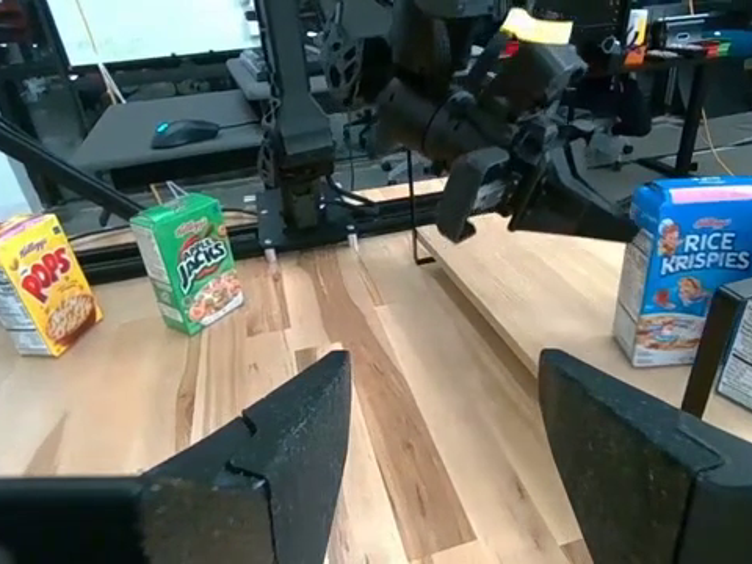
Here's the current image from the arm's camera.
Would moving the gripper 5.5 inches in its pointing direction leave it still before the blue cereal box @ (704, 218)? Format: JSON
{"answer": true}

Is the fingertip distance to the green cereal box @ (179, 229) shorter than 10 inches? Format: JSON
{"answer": false}

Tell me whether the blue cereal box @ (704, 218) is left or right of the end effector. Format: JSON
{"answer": "right"}

